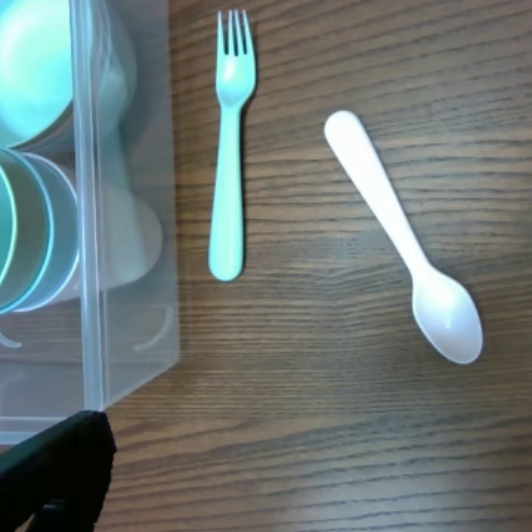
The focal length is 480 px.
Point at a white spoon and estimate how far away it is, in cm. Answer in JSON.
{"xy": [444, 305], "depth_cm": 26.6}
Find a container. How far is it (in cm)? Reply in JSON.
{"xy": [19, 368], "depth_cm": 32.9}
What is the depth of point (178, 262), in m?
0.308
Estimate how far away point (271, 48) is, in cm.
29.0
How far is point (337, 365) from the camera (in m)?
0.290
